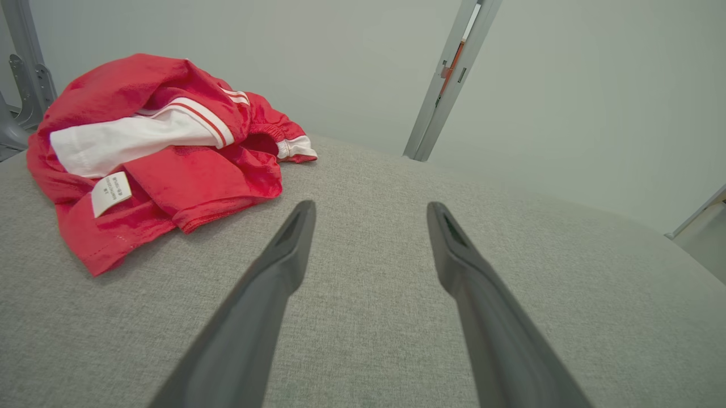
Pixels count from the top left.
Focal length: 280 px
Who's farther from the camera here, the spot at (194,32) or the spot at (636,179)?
Between the spot at (194,32) and the spot at (636,179), the greater distance from the camera belongs to the spot at (636,179).

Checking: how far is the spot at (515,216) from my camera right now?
The picture puts the spot at (515,216) at a depth of 389 mm.

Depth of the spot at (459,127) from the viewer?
Measured from the camera, the spot at (459,127) is 739 mm away.

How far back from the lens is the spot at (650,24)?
Measured from the camera, the spot at (650,24) is 585 mm away.

